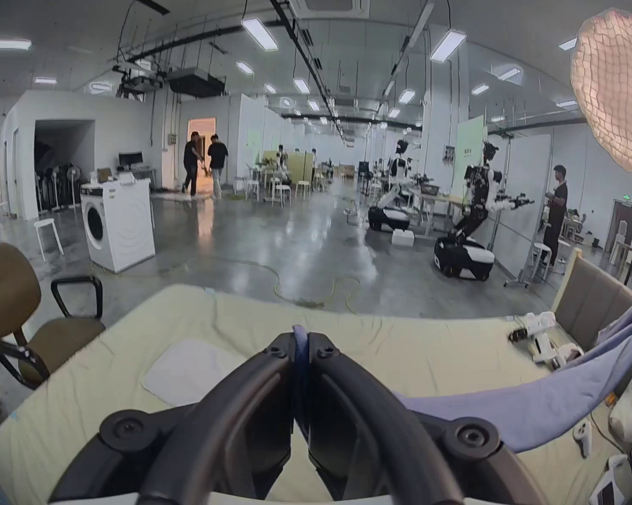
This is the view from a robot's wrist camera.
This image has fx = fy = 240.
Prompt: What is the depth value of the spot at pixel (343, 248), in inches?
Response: about 120in

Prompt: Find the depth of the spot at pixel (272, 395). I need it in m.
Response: about 0.07m

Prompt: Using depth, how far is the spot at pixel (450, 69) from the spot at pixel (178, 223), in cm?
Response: about 696cm

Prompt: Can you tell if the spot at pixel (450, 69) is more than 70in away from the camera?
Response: yep

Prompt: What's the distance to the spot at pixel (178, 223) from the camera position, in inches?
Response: about 139in

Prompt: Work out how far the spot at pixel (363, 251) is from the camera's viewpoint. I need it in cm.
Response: about 300cm

